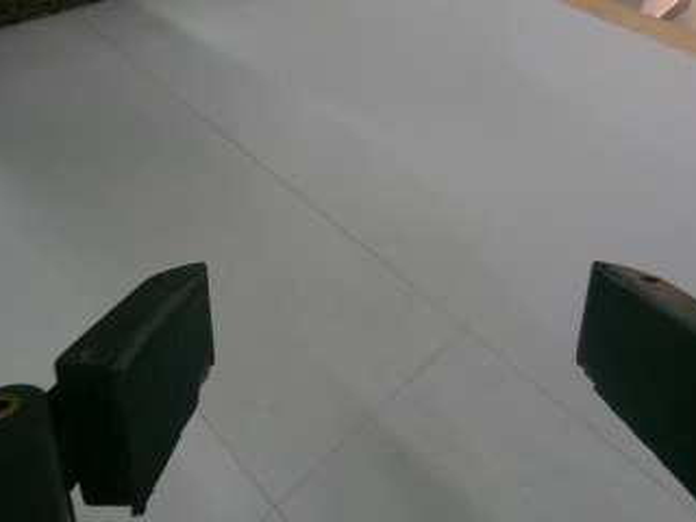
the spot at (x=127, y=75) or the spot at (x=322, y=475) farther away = spot at (x=127, y=75)
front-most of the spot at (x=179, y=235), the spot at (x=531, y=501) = spot at (x=531, y=501)
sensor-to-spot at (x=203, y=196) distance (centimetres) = 22.4
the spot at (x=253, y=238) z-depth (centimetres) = 21.0
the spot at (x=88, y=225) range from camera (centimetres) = 21.0
